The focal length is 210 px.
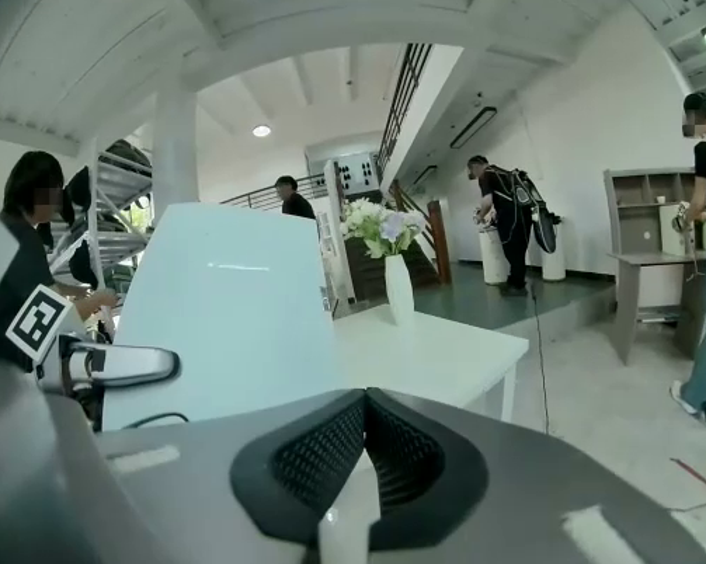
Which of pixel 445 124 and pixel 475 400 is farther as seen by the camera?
pixel 445 124

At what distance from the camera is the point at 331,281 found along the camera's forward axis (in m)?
3.421

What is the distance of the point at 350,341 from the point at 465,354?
0.316 meters

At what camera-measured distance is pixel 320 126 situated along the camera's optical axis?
5958 mm

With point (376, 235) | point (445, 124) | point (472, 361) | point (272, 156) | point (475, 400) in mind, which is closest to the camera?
point (475, 400)

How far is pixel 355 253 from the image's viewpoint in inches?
131.52

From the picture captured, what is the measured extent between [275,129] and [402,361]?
783.1 centimetres

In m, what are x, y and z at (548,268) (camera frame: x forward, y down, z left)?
(2.004, -0.184, -2.374)

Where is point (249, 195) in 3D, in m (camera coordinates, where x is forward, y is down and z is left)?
(6.436, -2.844, 3.436)

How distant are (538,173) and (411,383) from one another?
3.203m

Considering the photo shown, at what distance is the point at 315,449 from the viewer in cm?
6.8

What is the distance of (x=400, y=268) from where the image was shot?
589 millimetres

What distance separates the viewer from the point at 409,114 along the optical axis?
276.7cm

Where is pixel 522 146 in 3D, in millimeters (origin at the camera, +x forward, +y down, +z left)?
(2071, -1852, -2234)

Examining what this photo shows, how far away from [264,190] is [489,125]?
643.4cm

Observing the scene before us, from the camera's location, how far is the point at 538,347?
1322 mm

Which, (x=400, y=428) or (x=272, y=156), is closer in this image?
(x=400, y=428)

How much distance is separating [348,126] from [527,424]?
7.831 m

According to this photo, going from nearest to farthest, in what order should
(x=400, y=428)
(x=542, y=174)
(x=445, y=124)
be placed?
(x=400, y=428)
(x=542, y=174)
(x=445, y=124)

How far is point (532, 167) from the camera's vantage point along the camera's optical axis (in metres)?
2.043

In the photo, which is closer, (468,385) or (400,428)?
(400,428)

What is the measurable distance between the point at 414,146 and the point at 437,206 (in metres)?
1.283

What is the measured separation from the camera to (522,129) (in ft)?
6.448
